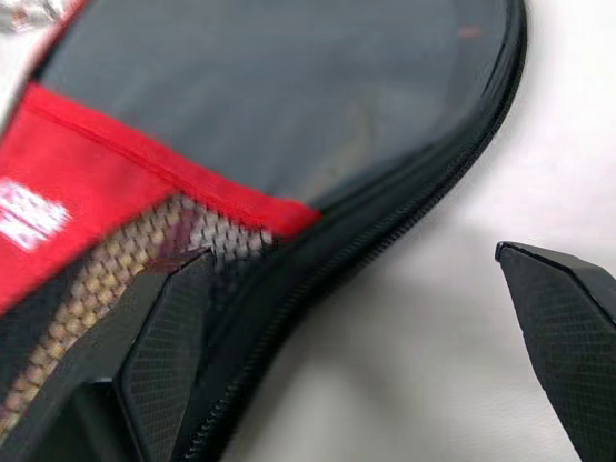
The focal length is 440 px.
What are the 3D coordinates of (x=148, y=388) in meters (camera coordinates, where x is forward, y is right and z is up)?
(0.066, -0.024, -0.023)

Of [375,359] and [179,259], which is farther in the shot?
[375,359]

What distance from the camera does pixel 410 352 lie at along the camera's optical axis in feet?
0.41

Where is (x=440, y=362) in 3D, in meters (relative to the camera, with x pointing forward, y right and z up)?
(0.121, 0.037, -0.036)

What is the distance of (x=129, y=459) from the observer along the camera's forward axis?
6.3 centimetres

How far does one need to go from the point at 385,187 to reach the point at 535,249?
4.6cm

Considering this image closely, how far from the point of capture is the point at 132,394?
0.06 meters

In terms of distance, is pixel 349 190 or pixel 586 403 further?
pixel 349 190

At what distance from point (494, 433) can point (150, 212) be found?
112mm

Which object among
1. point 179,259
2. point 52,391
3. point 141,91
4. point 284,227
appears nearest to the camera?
point 52,391

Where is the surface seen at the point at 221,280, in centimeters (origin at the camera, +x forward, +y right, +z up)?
(12.0, -2.3, -1.3)

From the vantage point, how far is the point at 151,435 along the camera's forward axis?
0.218ft

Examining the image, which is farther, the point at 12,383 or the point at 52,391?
the point at 12,383

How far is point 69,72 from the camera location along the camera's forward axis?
17.2cm

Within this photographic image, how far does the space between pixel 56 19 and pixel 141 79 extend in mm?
104

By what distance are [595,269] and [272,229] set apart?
7.6 centimetres

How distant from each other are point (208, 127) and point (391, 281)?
81 millimetres

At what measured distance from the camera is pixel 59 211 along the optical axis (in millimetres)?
134

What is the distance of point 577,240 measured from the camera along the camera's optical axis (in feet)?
0.41

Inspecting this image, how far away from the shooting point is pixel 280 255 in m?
0.12

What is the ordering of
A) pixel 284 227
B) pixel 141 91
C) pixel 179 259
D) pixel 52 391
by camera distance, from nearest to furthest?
pixel 52 391
pixel 179 259
pixel 284 227
pixel 141 91

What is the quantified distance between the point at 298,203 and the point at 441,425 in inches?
2.79

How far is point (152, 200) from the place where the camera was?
0.437 ft
